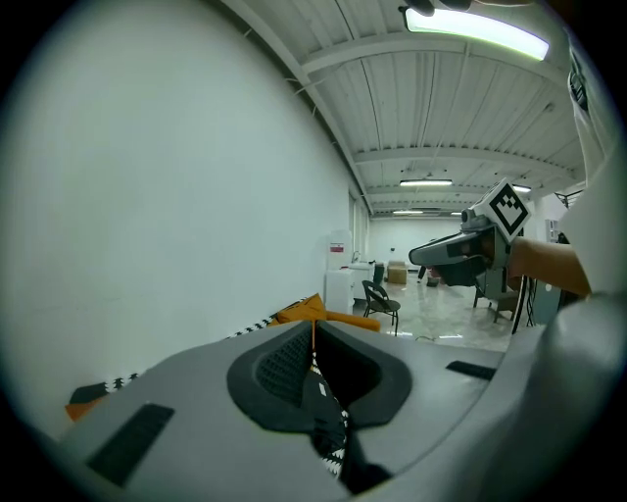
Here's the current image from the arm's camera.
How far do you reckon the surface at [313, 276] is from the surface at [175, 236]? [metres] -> 1.292 metres
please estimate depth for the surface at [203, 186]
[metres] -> 0.579 metres
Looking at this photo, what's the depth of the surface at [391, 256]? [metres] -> 4.734 metres
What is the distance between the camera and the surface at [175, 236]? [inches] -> 19.0 inches
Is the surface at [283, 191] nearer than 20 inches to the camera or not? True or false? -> False
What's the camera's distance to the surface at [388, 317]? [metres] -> 2.246 metres
